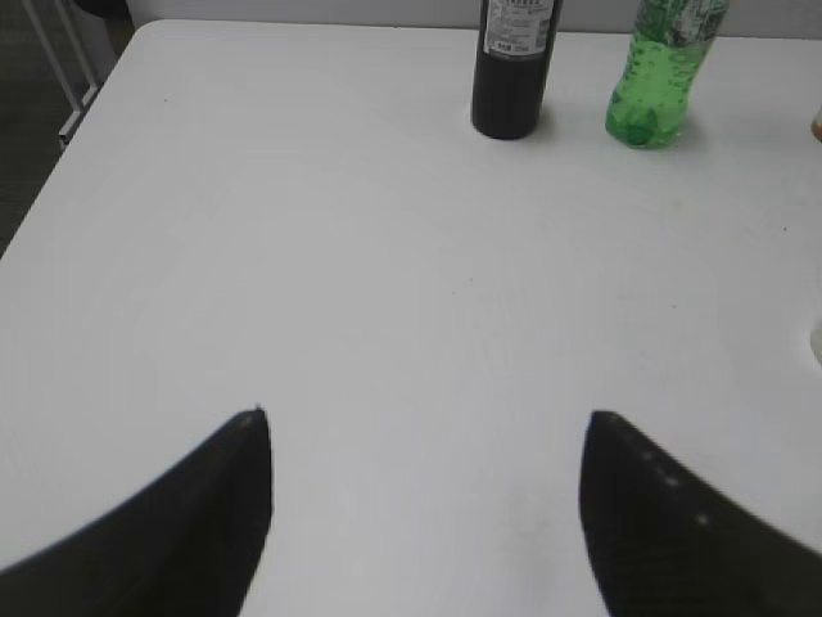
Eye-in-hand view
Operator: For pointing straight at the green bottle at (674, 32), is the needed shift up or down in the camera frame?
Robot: up
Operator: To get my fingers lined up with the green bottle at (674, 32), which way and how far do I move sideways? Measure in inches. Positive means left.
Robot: -7.2
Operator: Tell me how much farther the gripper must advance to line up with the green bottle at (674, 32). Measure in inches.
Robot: 15.5
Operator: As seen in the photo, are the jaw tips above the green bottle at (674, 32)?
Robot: no
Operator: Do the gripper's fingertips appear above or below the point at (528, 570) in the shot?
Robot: above
